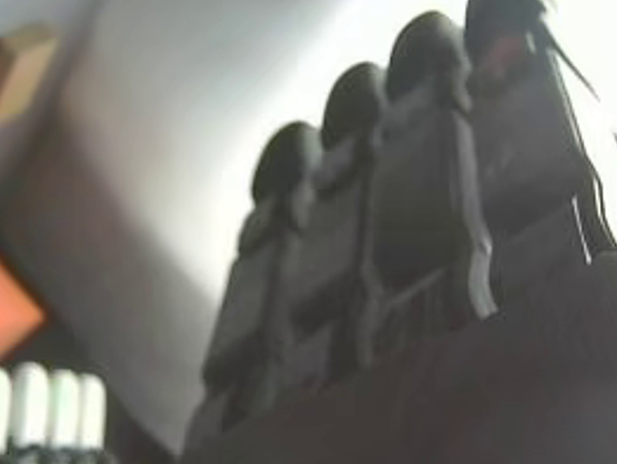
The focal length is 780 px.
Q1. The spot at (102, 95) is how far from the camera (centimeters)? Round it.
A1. I'd estimate 48 cm.

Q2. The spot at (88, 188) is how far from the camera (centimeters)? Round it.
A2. 53 cm from the camera.

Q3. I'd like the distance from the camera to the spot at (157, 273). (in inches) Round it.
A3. Approximately 22 in.

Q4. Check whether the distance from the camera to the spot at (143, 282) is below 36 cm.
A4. no

